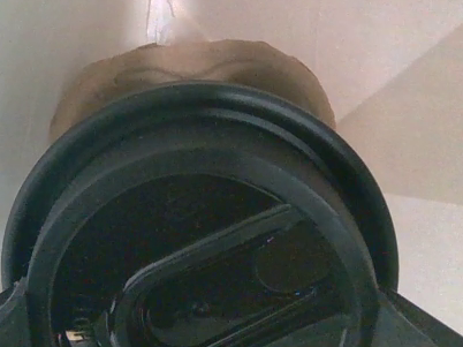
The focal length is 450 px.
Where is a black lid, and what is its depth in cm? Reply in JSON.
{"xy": [203, 235], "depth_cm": 8.4}
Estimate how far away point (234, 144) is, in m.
0.079
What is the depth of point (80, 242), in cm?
8.3
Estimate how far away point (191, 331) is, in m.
0.088
